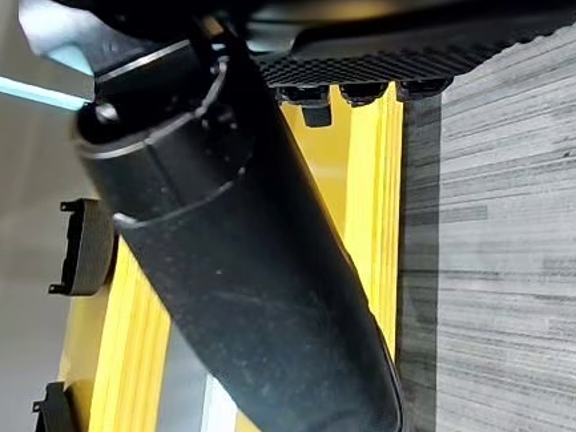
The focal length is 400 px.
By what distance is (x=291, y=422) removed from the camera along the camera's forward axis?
0.082 meters

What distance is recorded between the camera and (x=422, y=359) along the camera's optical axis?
823 millimetres

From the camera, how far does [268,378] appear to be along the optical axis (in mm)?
76

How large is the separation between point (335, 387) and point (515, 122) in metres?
0.801

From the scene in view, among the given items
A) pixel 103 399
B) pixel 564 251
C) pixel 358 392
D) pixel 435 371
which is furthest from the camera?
pixel 435 371

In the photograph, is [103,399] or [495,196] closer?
[103,399]

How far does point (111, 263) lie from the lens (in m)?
0.547

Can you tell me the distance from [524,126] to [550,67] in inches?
4.51

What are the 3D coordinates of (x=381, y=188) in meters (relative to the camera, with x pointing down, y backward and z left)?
(-0.050, -0.683, -0.163)

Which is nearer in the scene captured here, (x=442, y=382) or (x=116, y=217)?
(x=116, y=217)

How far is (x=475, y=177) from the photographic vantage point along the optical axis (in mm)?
777

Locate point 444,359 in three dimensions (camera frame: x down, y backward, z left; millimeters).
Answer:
(281, -783, -310)

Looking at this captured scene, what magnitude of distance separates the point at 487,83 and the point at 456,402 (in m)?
0.634

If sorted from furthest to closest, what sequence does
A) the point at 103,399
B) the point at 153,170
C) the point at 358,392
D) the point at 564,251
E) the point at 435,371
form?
the point at 435,371 > the point at 564,251 > the point at 103,399 > the point at 358,392 > the point at 153,170

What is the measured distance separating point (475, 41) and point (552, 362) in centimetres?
74.3

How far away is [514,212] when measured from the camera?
2.315 ft

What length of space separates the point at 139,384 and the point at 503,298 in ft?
1.974

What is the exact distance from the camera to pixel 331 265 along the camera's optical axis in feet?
0.237

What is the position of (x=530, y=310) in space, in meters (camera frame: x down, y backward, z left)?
(0.161, -0.664, -0.414)

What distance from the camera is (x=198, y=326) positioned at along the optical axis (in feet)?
0.230

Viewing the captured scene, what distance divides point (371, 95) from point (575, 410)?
2.352ft

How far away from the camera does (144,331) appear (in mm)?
471

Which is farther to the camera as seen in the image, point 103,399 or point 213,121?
point 103,399
